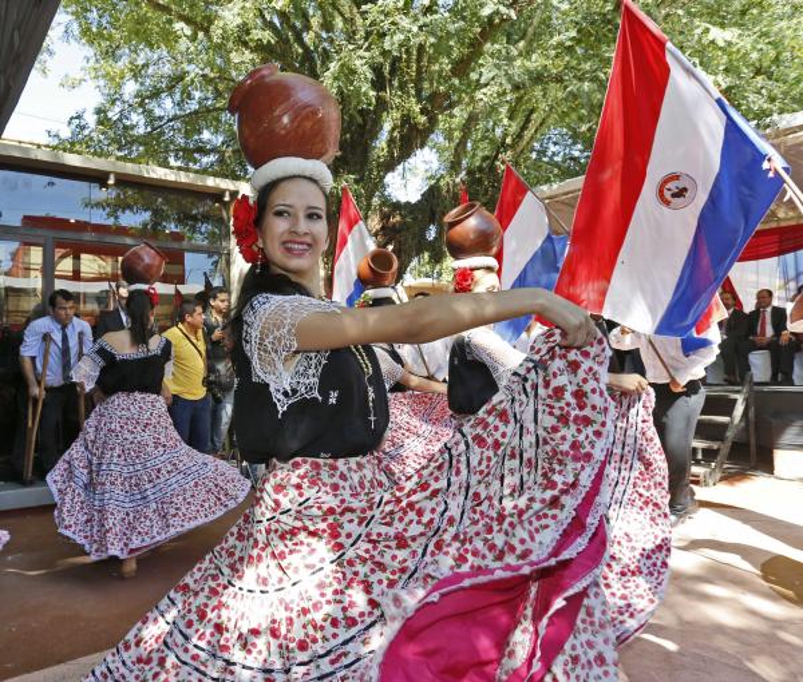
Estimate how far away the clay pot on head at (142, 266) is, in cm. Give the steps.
Endpoints: (120, 263), (165, 263)
Real size ≈ 30.7 cm
Size in pixels = 165 - 120 = 45 px
Focal length ≈ 680 px
Depth = focal length × real size / size in pixels = 680 × 30.7 / 45 = 463.9 cm
